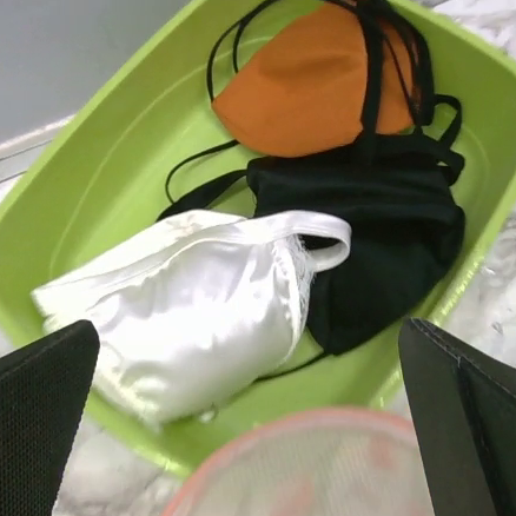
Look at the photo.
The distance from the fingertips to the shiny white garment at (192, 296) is 16.4 cm.
